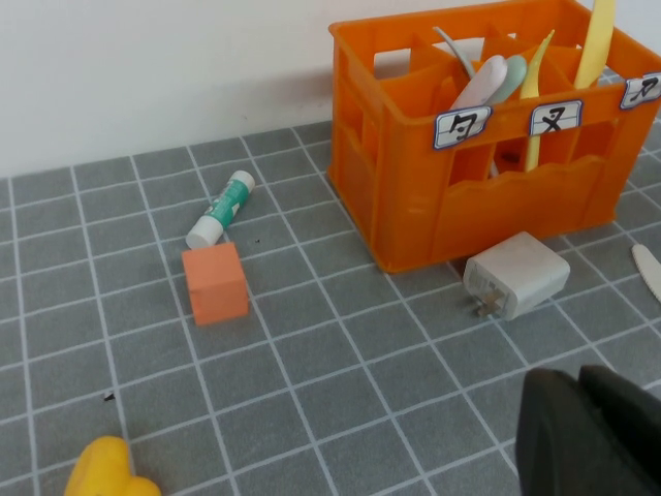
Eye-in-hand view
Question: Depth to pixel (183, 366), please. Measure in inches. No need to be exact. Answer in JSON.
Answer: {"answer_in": 16}

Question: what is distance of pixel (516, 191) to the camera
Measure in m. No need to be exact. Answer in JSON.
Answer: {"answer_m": 0.44}

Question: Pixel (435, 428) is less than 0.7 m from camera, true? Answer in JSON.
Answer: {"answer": true}

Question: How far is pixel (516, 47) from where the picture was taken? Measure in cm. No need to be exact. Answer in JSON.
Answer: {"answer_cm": 49}

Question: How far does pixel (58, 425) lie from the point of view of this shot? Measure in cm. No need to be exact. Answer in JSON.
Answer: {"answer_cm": 37}

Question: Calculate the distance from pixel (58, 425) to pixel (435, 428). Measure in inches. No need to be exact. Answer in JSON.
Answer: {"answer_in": 9}

